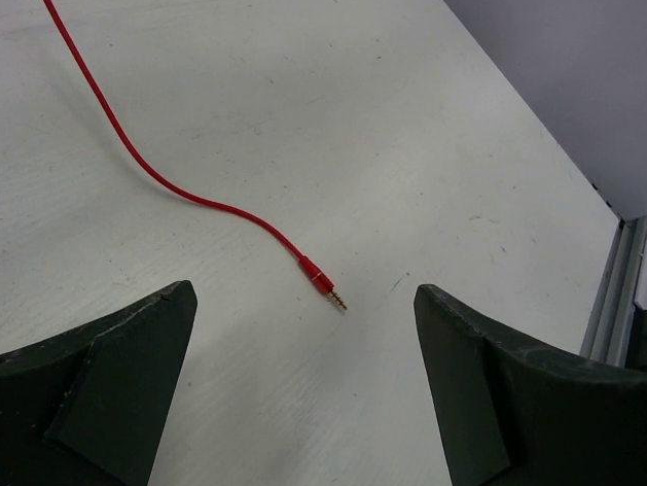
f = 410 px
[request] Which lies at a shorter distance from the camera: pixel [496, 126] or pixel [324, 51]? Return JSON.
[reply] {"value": "pixel [324, 51]"}
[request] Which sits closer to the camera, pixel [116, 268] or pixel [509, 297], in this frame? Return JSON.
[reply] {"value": "pixel [116, 268]"}
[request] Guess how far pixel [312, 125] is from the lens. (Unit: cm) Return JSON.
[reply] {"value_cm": 28}
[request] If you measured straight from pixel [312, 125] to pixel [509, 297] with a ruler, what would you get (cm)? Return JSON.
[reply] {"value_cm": 20}
